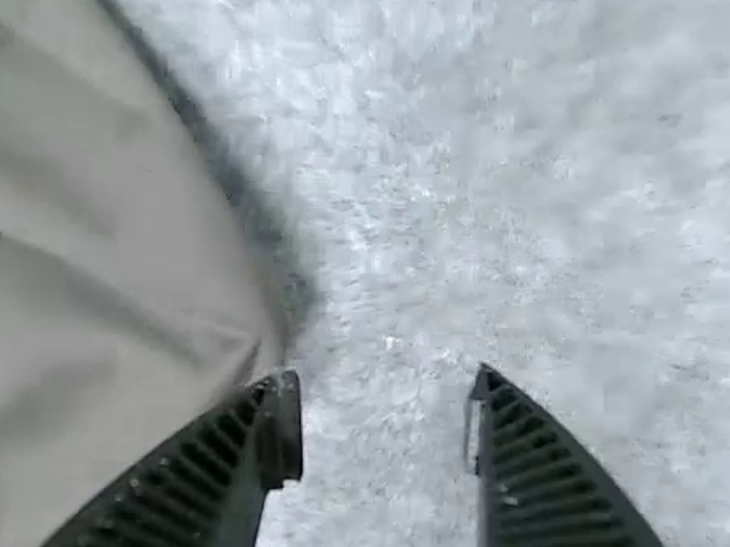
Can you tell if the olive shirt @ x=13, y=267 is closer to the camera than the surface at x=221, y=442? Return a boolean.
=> False
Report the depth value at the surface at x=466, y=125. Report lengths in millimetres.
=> It's about 206 millimetres away.
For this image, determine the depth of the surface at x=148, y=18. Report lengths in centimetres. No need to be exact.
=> 19 centimetres from the camera.
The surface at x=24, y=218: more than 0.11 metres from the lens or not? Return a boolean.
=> True
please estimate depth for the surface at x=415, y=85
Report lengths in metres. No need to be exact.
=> The camera is 0.20 metres from the surface at x=415, y=85.
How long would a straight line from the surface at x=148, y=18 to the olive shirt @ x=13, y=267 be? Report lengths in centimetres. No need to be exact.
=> That's roughly 8 centimetres.
